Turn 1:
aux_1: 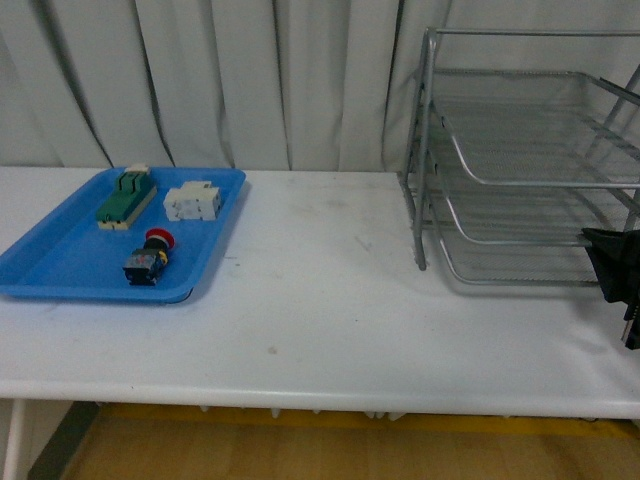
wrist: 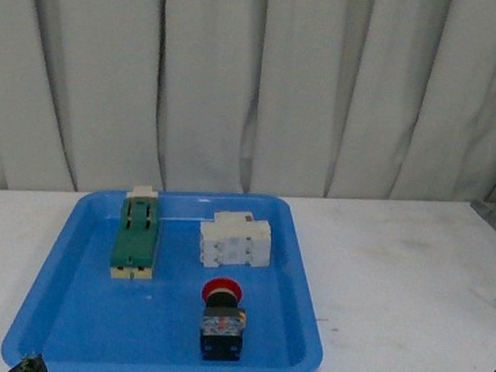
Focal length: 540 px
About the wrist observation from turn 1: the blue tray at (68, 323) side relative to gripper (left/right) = left
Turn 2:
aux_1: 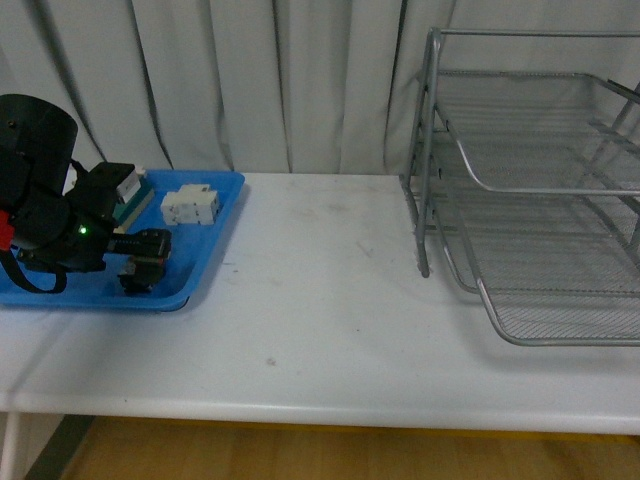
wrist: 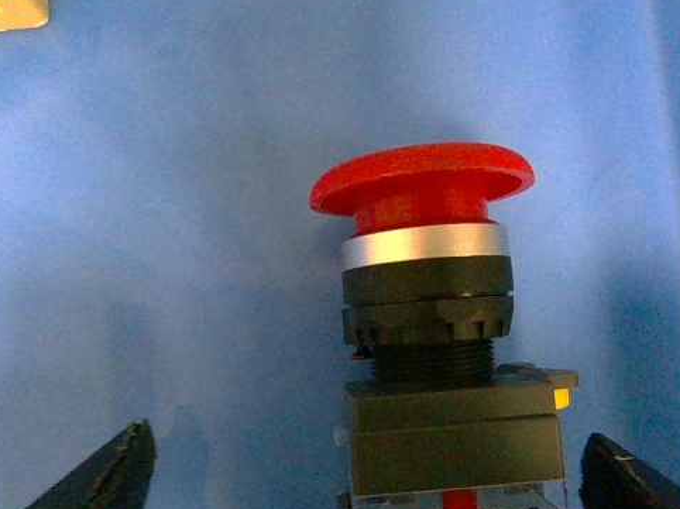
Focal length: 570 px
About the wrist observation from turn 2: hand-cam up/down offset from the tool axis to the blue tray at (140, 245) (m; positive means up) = +0.02
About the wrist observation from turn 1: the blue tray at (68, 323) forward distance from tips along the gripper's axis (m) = 0.33
